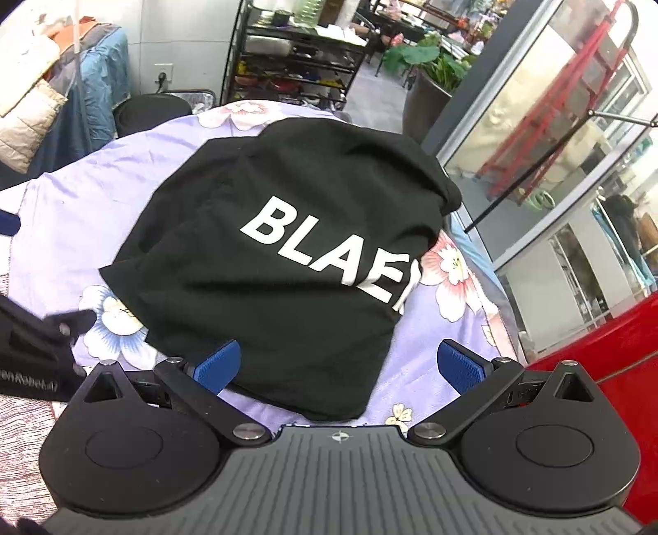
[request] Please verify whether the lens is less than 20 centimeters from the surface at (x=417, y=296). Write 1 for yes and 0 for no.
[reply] 0
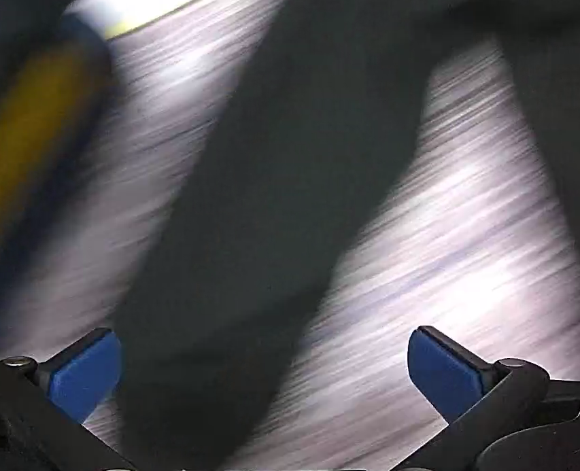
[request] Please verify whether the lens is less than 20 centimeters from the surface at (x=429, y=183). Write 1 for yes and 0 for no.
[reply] 0
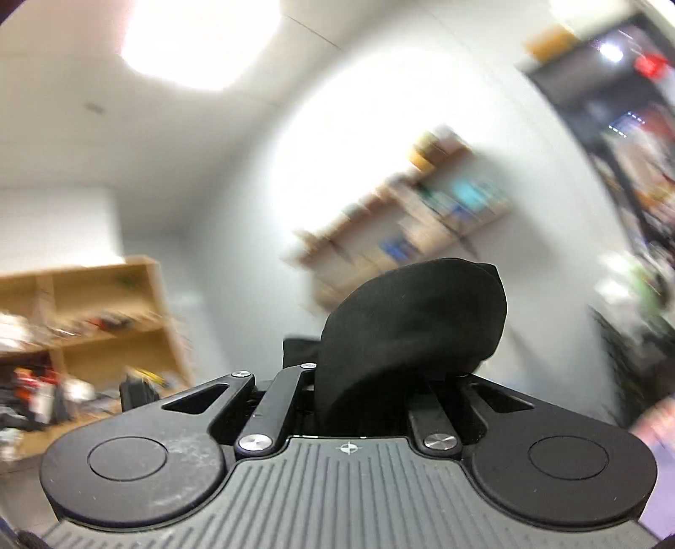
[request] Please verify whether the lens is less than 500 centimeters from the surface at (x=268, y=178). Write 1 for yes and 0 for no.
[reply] 1
